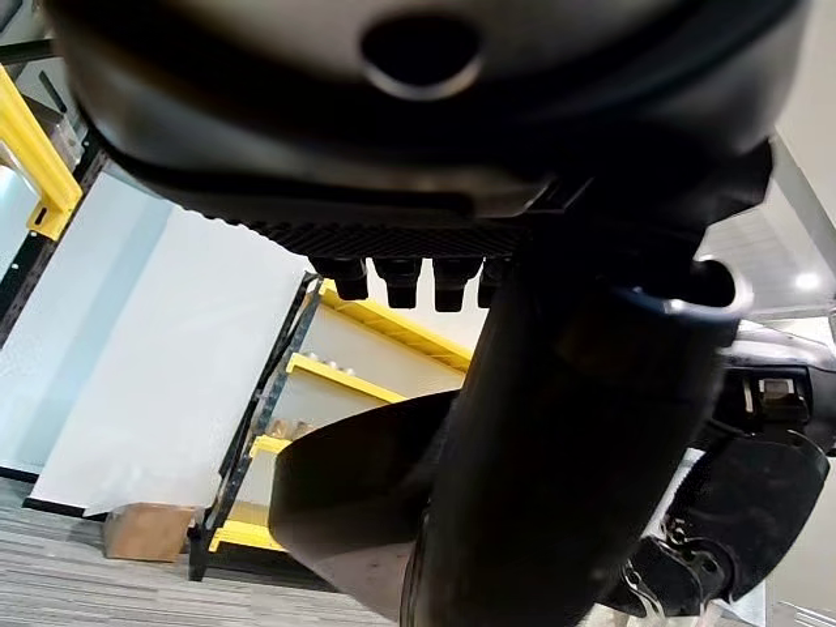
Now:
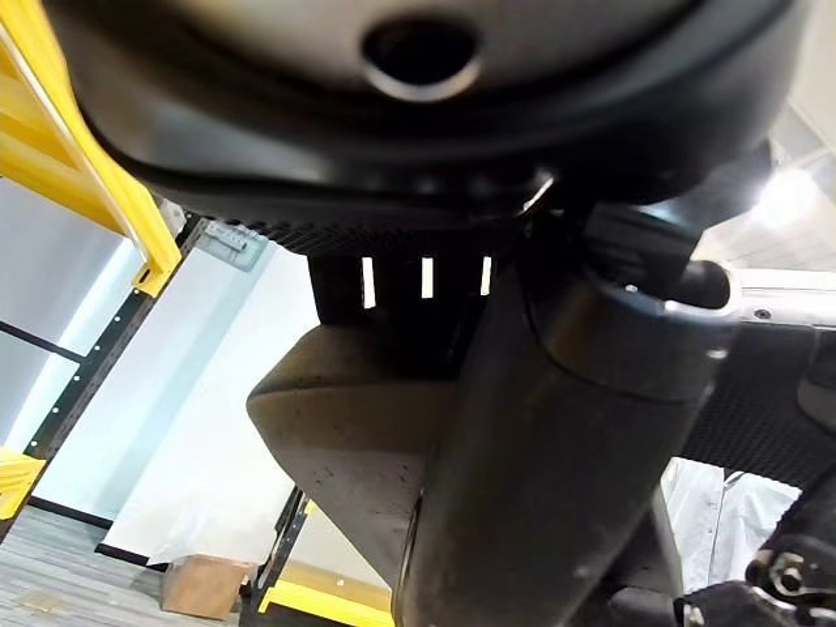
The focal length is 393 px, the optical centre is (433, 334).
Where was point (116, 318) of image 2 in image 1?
[14, 265]
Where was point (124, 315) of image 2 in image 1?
[23, 262]
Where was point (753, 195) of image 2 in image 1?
moved
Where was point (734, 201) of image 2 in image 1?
on the gripper
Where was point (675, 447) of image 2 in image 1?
on the gripper
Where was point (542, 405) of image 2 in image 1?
moved
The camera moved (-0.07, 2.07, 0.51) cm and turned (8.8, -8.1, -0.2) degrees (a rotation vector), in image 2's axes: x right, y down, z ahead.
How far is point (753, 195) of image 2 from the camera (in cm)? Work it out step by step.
Same point in image 1: it moved, so can't triangulate
Depth ≈ 6.1 cm
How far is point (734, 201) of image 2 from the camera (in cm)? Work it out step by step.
Same point in image 1: it moves with the camera, so can't triangulate
Depth ≈ 6.1 cm
